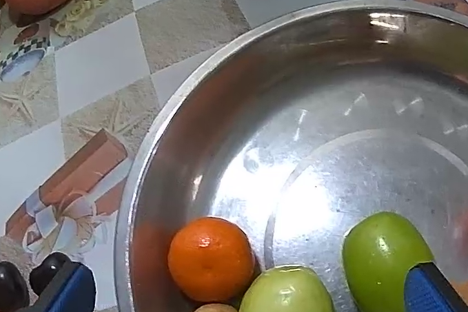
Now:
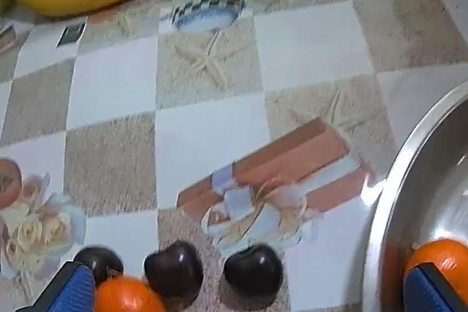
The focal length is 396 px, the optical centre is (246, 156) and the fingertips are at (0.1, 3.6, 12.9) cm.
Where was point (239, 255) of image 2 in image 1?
[39, 266]
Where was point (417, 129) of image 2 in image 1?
[156, 117]
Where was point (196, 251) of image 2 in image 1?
[15, 269]
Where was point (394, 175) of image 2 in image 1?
[136, 166]
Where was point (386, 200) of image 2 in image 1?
[129, 193]
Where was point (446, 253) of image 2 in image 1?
[201, 233]
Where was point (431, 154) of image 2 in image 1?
[178, 137]
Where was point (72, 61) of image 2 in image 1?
out of view
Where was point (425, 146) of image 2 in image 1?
[164, 131]
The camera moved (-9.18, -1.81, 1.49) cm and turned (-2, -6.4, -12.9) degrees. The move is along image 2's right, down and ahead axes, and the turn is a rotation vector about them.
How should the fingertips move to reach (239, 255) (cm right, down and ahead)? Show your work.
Same point in image 1: (39, 266)
Lens distortion: too large to triangulate
Depth ≈ 17.2 cm
Right of the camera = (x − centre x) × depth / focal length = (239 − 246) × 17.2 / 396 = -0.3 cm
Down from the camera = (y − centre y) × depth / focal length = (255 − 156) × 17.2 / 396 = 4.3 cm
Offset = (right, down, depth) − fingertips = (-0.3, 4.3, 17.2) − (0.1, 3.6, 12.9) = (-0.4, 0.7, 4.3) cm
Between the fingers? no
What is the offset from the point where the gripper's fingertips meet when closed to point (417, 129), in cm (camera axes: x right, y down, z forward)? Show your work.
Same point in image 1: (156, 117)
Lens distortion: large, but it mostly cancels out here
Corrected for the turn = (156, 117) rotated by (2, 6.4, 12.9) degrees = (213, 90)
Parallax in x = 213 − 417 = -204 px
Pixels from centre = 213 − 246 = -33 px
Depth = (focal length × move right − pixels from centre × move ahead) / parallax = (396 × (-9.18) − (-33) × 1.49) / (-204) = (-3635.28 − (-49.17)) / (-204) = -3586.11 / (-204) = 17.6 cm
Right of the camera ≈ 8.1 cm
Down from the camera ≈ -1.3 cm
Offset = (right, down, depth) − fingertips = (8.1, -1.3, 17.6) − (0.1, 3.6, 12.9) = (8.0, -4.9, 4.7) cm
Between the fingers? no
